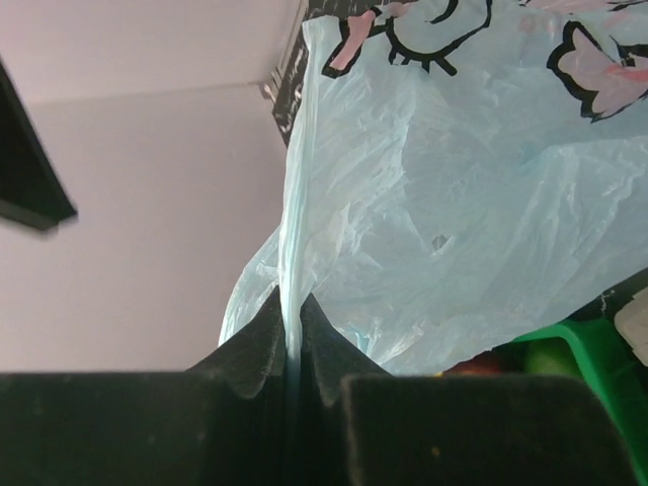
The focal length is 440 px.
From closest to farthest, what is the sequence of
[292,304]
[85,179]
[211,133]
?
[292,304] → [85,179] → [211,133]

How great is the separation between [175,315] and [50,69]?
1.521 ft

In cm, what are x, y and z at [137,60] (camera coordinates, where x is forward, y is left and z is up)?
(75.6, 33.1, 32.4)

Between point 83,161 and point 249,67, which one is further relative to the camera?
point 249,67

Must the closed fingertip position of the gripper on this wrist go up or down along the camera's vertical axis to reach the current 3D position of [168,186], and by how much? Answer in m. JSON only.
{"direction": "up", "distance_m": 0.119}

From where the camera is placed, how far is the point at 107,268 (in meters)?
0.671

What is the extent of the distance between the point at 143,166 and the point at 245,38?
304 mm

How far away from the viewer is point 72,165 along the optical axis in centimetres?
72.4

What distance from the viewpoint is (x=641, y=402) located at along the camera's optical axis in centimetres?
35.2

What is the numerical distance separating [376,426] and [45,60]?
0.857 meters

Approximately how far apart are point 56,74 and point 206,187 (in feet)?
1.025

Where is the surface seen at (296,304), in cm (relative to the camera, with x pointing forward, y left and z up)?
(11.1, 0.7, -1.5)

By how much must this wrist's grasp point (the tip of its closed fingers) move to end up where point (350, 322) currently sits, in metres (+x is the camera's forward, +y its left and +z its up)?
(0.025, -0.021, -0.012)

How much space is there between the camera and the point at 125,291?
66.6 centimetres

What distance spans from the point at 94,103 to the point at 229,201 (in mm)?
313

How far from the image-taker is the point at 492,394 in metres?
0.033

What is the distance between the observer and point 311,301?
12.6 centimetres

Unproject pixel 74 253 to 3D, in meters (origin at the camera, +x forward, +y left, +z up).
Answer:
(0.663, 0.391, -0.017)

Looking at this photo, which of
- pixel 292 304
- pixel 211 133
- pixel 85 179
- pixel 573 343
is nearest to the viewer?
pixel 292 304

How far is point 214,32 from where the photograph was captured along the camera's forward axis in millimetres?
769

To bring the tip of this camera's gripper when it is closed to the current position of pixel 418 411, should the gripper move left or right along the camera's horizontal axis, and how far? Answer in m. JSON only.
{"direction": "right", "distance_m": 0.017}

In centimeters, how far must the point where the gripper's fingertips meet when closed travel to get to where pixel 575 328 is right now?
28.5

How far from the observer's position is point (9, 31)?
0.620 metres

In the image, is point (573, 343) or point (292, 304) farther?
point (573, 343)

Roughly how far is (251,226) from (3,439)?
2.523 ft

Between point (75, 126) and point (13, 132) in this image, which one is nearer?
point (13, 132)

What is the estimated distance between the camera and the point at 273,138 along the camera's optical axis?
89.2 centimetres
